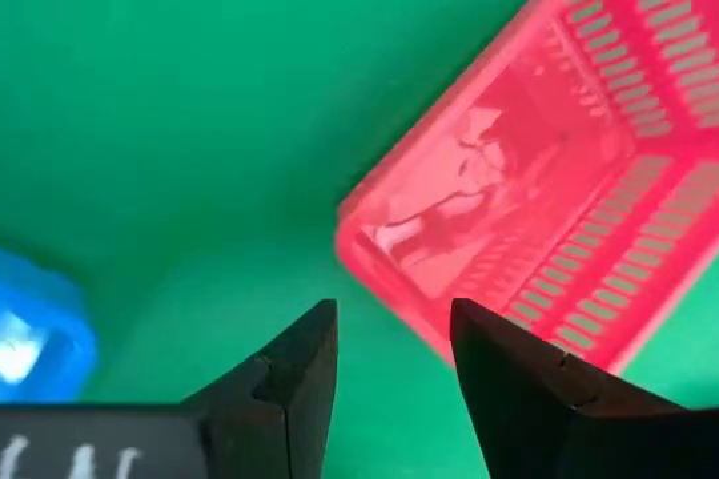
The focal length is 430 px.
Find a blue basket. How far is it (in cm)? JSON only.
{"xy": [8, 334], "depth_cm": 13.2}
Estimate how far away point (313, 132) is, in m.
0.157
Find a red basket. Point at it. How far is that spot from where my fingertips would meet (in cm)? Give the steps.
Where the fingertips would meet: pixel (394, 317), depth ~ 10.9 cm
Red basket: pixel (555, 201), depth ~ 19.6 cm
Forward = object depth - fingertip depth = 19.6 - 10.9 = 8.7 cm
Right of the fingertips ~ 8.2 cm
Down from the fingertips ~ -3.8 cm
Distance = sqrt(forward**2 + right**2 + down**2) = sqrt(8.7**2 + 8.2**2 + (-3.8)**2) = 12.5 cm
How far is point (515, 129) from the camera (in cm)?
18.4
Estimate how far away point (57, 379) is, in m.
0.136
